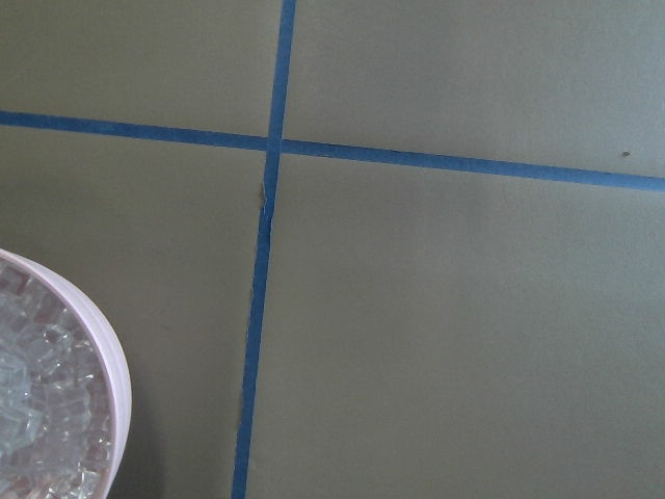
(1) How far does the camera sit from pixel (500, 252)?
Solution: roughly 353 millimetres
(2) Please determine how far apart pixel (500, 252) and pixel (596, 450) are.
Solution: roughly 163 millimetres
(3) What distance separates pixel (399, 155) from pixel (125, 189)?
Solution: roughly 200 millimetres
(4) Measure the straight-line distance from pixel (464, 222) to pixel (637, 289).
Solution: roughly 138 millimetres
(5) How far from the camera would you say pixel (399, 155) is?
Solution: roughly 352 millimetres
(6) Range to pixel (596, 450)?
Solution: roughly 353 millimetres
(7) What's the distance from my viewpoint to pixel (602, 105)?
Solution: roughly 357 millimetres
